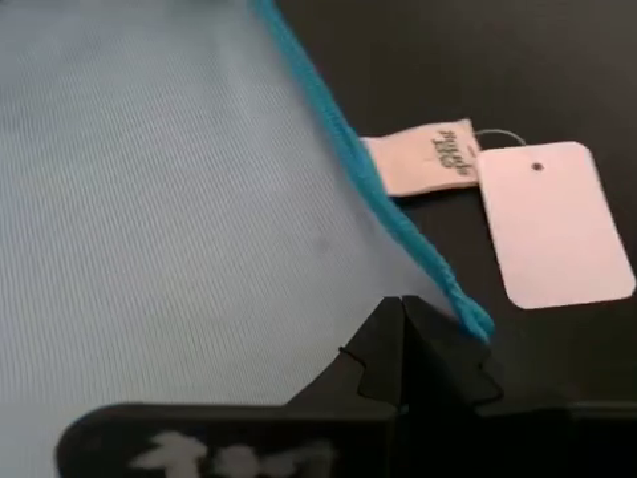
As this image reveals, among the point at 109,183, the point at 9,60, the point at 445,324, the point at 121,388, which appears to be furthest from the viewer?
the point at 9,60

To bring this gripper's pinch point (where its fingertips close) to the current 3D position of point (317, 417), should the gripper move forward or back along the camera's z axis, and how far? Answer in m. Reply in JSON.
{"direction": "back", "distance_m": 0.073}

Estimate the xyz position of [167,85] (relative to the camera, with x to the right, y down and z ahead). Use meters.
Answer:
(-0.047, -0.048, 0.140)

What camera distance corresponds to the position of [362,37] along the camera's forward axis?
0.144m

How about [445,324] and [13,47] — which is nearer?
[445,324]

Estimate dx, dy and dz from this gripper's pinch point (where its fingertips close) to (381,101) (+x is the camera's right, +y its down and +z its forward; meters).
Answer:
(-0.001, -0.062, 0.024)

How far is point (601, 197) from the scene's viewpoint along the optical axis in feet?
0.368

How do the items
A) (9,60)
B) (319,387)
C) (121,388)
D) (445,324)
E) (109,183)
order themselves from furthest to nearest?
(9,60) > (109,183) > (121,388) > (445,324) > (319,387)

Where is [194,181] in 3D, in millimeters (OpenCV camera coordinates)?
(-35, -16, 125)

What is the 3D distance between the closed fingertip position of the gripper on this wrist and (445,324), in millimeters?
22

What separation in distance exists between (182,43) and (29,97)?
0.050 meters

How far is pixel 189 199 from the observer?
12.3 centimetres

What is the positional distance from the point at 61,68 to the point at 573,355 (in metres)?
0.172

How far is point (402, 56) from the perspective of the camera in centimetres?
14.0

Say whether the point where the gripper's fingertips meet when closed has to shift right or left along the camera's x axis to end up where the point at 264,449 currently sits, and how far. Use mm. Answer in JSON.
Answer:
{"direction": "left", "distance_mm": 25}

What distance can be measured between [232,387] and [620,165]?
0.405ft

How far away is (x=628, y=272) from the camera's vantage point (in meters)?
0.103

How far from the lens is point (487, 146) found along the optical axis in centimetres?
12.2

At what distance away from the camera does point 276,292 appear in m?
0.112

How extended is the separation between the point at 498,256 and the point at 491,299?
0.038 ft

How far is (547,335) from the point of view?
3.85 inches

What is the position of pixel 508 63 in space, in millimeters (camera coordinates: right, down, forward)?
(63, -58, 138)

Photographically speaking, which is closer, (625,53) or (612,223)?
(612,223)

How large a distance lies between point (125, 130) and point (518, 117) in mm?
119

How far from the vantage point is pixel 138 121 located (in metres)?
0.135

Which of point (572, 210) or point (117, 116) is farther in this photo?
point (117, 116)
